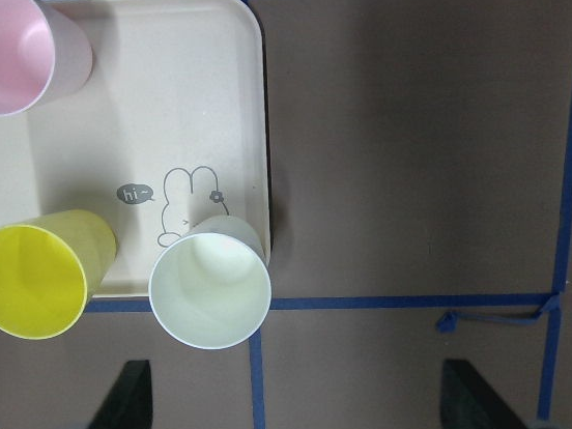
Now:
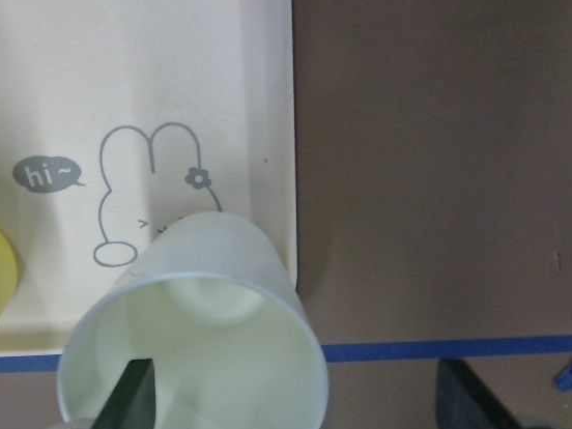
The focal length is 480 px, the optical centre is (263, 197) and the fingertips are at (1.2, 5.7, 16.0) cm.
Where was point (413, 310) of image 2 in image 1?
[342, 277]
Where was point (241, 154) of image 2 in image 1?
[240, 184]
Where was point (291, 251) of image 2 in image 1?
[267, 239]
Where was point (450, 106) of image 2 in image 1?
[355, 158]
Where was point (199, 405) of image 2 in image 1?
[214, 315]
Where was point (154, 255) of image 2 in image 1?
[191, 233]
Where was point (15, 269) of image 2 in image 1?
[115, 248]
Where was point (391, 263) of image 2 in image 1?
[327, 250]
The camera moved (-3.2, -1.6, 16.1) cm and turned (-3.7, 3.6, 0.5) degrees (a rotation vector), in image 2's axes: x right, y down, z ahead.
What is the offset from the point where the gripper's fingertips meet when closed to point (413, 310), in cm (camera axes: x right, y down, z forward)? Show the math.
Match in image 1: (342, 277)
Lens distortion: small
Corrected for the turn = (342, 277) rotated by (3.7, -3.6, -0.5) degrees = (311, 244)
Shift in x = 311 - 413 = -102 px
Pixels from centre = 311 - 263 = 48 px
Depth = (focal length × move right - pixels from centre × move ahead) / shift = (480 × (-3.2) - 48 × 16.1) / (-102) = (-1536 - 772.8) / (-102) = -2308.8 / (-102) = 22.6 cm
Right of the camera = (x - centre x) × depth / focal length = (413 - 263) × 22.6 / 480 = 7.1 cm
Down from the camera = (y - centre y) × depth / focal length = (310 - 197) × 22.6 / 480 = 5.3 cm
From the fingertips = (right, down, depth) - fingertips = (7.1, 5.3, 22.6) - (1.2, 5.7, 16.0) = (5.9, -0.4, 6.6) cm
Between the fingers? no
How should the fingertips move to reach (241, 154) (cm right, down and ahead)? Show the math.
Match in image 1: (240, 184)
Lens distortion: small
Corrected for the turn = (240, 184) rotated by (3.7, -3.6, -0.5) degrees = (209, 153)
Shift in x = 209 - 241 = -32 px
Pixels from centre = 209 - 263 = -54 px
Depth = (focal length × move right - pixels from centre × move ahead) / shift = (480 × (-3.2) - (-54) × 16.1) / (-32) = (-1536 - (-869.4)) / (-32) = -666.6 / (-32) = 20.8 cm
Right of the camera = (x - centre x) × depth / focal length = (241 - 263) × 20.8 / 480 = -1.0 cm
Down from the camera = (y - centre y) × depth / focal length = (154 - 197) × 20.8 / 480 = -1.9 cm
From the fingertips = (right, down, depth) - fingertips = (-1.0, -1.9, 20.8) - (1.2, 5.7, 16.0) = (-2.2, -7.6, 4.8) cm
Between the fingers? no
